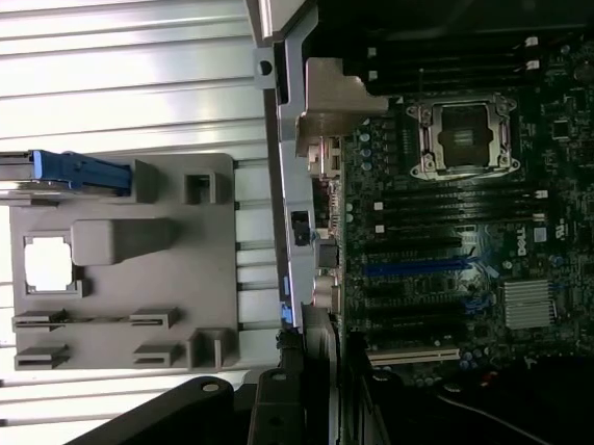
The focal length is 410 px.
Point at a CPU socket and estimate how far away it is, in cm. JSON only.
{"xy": [463, 130], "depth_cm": 37.4}
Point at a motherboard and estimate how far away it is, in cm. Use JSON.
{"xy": [478, 197], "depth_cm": 37.8}
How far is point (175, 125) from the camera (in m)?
0.397
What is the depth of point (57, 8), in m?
0.393
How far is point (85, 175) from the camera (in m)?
0.281
